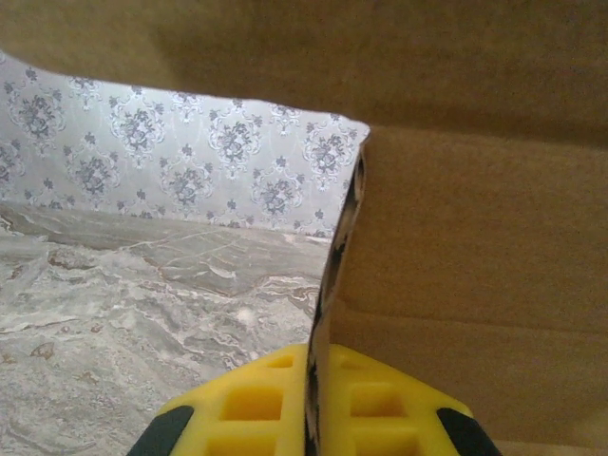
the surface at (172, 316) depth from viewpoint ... 29.9 centimeters
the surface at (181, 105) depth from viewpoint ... 43.6 centimeters
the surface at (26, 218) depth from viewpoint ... 41.1 centimeters
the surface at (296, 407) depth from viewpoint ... 6.2 centimeters
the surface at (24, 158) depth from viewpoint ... 45.4 centimeters
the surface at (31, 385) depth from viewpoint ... 22.5 centimeters
